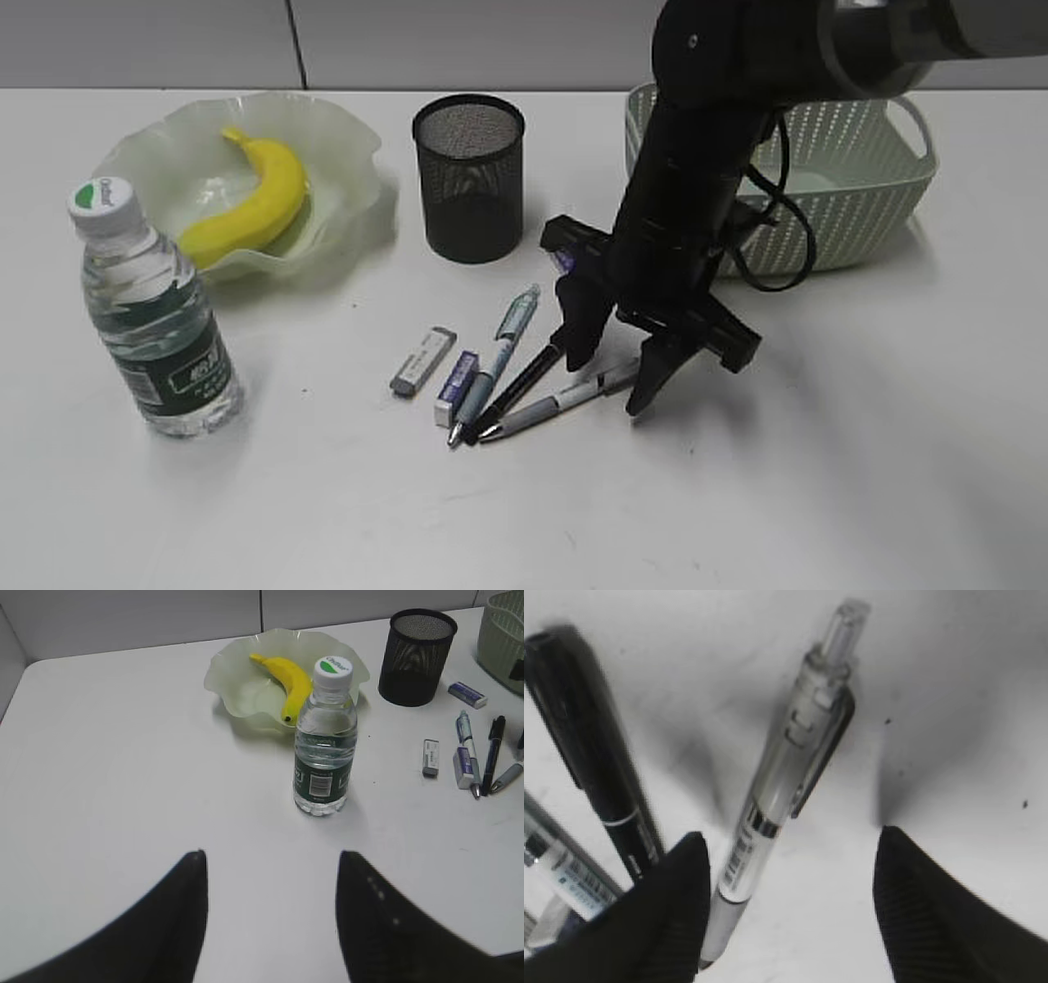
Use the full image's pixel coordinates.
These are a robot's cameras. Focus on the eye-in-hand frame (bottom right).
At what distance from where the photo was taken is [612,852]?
14.4 centimetres

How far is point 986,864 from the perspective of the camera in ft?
0.470

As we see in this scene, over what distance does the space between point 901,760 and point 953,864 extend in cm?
4.8

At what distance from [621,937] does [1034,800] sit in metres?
0.111

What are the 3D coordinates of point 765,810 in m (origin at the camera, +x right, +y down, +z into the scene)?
(-0.006, 0.006, 0.118)

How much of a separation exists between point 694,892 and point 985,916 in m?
0.062

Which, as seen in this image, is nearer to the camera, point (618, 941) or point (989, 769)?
point (618, 941)

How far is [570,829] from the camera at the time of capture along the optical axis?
0.452 feet

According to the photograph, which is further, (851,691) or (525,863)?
(525,863)

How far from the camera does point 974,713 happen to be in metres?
0.107

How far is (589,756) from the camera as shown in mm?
111

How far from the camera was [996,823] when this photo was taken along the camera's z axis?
0.131 m

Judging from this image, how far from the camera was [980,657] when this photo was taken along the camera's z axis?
0.320 ft

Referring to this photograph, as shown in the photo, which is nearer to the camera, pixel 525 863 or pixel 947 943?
pixel 947 943

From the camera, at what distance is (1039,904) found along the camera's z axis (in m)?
0.156

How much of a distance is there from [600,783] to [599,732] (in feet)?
0.047

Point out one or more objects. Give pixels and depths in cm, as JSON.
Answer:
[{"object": "black pen", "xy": [593, 752], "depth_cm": 11.0}, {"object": "grey pen", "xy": [778, 788], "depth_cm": 11.3}]

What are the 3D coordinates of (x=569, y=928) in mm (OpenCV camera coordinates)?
(-74, 49, 157)
